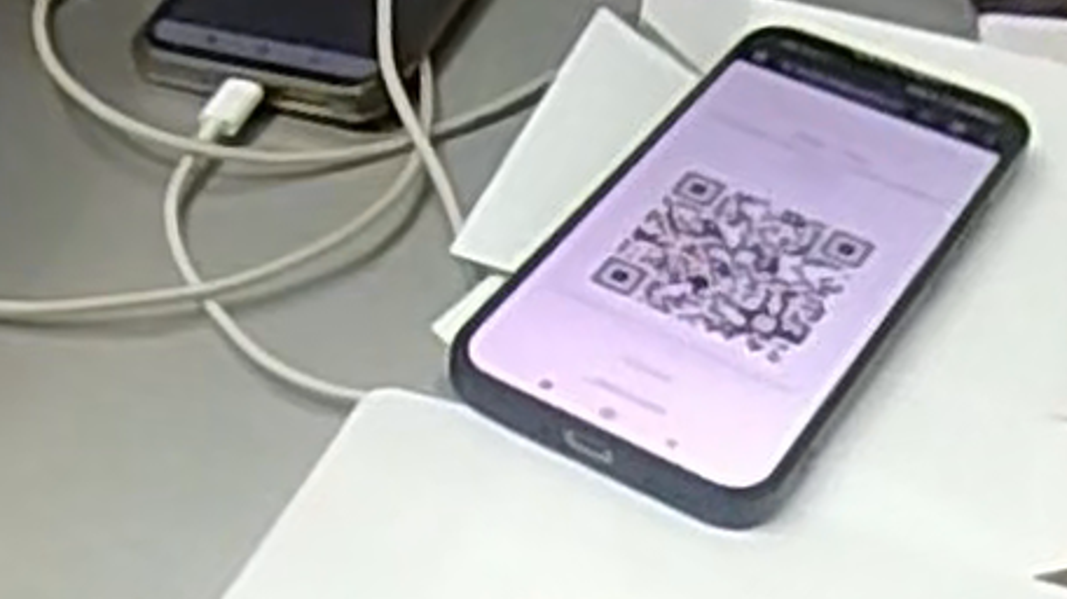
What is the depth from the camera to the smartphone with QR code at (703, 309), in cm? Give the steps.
Edge pixels: (877, 55), (587, 468)
Real size across the view ≈ 12.0 cm
Size in the image = √((877 − 587)² + (468 − 55)²) = 505 px
Focal length ≈ 1740 px
Distance = focal length × real size / size in the image = 1740 × 12.0 / 505 = 41.3 cm
